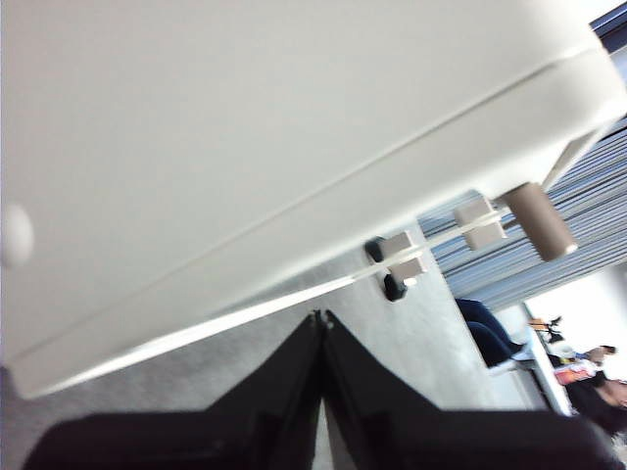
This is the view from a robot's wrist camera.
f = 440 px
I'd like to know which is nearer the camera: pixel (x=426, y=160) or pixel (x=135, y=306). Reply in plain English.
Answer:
Pixel (x=426, y=160), I think.
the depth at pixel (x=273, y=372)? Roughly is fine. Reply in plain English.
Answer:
The depth is 9 cm.
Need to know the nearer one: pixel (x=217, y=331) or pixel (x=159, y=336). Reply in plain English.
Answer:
pixel (x=159, y=336)
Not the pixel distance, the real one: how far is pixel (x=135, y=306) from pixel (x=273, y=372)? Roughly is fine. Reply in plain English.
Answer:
Roughly 5 cm in a straight line.
